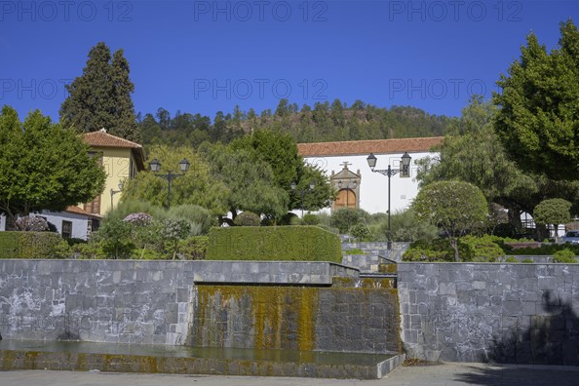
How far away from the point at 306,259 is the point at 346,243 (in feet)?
35.1

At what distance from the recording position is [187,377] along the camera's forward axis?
1112 cm

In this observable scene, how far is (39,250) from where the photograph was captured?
1897 centimetres

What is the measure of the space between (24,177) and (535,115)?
18.5m

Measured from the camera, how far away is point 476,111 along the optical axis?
129 ft

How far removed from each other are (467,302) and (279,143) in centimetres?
3169

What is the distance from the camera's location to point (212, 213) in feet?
107

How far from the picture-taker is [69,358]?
39.3ft

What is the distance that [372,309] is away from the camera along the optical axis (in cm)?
1482

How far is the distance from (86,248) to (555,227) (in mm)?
25414

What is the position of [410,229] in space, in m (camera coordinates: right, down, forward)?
(5.75, 1.73, 29.42)

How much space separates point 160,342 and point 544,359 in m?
9.10

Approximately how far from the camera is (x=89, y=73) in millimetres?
47358

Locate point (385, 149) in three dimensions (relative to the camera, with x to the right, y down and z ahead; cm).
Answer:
(861, -389, 5572)

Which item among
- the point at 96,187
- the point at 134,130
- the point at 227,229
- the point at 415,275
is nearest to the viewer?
the point at 415,275

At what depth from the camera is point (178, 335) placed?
15.8 m

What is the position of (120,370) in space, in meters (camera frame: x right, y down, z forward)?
(-3.21, 3.37, 11.77)

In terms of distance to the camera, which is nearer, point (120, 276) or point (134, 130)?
point (120, 276)

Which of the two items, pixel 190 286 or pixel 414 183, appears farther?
pixel 414 183

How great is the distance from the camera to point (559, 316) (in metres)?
13.6

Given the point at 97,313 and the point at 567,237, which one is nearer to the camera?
the point at 97,313

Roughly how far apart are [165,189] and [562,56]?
20.4 m

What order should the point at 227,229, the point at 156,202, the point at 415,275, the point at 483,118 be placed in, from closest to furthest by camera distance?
the point at 415,275, the point at 227,229, the point at 156,202, the point at 483,118
